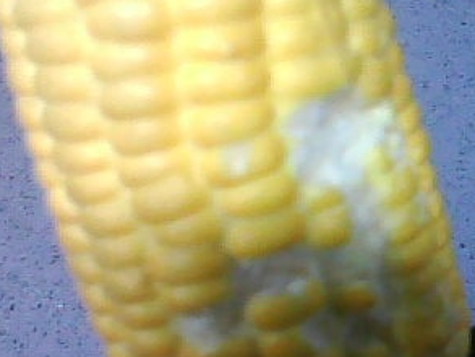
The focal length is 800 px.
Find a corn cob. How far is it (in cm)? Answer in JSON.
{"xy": [219, 112], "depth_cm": 8.0}
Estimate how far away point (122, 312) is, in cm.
8.9
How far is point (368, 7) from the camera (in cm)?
8.6
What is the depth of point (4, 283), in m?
0.471
